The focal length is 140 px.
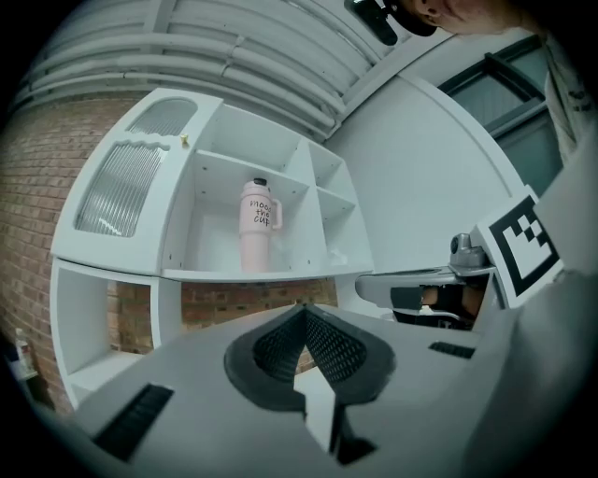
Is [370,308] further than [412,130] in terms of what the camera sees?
No

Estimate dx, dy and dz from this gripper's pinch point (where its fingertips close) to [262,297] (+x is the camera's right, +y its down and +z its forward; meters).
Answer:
(-0.174, 0.207, 0.452)

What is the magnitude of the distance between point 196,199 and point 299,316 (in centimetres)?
57.7

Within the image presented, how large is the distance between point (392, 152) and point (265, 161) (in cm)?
85.2

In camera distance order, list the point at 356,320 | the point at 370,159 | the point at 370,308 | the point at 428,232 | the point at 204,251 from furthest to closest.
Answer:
the point at 370,159
the point at 428,232
the point at 370,308
the point at 204,251
the point at 356,320

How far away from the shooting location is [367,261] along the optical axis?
1.844 feet

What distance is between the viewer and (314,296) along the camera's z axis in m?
0.712

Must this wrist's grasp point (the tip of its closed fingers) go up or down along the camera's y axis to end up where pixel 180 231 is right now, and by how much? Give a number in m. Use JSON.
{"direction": "up", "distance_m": 0.066}

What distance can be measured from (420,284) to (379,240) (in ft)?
2.857

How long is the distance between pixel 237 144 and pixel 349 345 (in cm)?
78.4

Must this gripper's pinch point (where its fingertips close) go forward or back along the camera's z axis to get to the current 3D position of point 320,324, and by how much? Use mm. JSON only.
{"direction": "back", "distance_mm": 24}

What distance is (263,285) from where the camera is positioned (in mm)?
583

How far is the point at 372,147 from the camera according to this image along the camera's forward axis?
92.9 cm

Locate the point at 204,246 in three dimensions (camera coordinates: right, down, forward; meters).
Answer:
(-0.341, 0.034, 0.440)

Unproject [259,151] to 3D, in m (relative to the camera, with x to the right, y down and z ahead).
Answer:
(-0.210, -0.429, 0.635)

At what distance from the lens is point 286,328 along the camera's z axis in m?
0.081

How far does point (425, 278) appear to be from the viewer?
86 millimetres

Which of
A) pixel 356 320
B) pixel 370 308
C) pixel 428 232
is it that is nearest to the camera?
pixel 356 320

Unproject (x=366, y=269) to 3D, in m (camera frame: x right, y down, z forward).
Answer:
(0.262, 0.131, 0.525)

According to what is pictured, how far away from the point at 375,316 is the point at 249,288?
0.539 metres

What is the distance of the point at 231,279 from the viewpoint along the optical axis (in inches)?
10.13

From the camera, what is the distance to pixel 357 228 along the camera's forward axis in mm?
627

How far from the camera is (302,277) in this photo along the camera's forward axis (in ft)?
1.161

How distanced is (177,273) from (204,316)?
1.092ft

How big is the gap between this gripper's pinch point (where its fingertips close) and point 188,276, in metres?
0.240

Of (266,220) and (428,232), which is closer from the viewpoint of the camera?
(266,220)

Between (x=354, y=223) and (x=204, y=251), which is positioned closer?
(x=204, y=251)
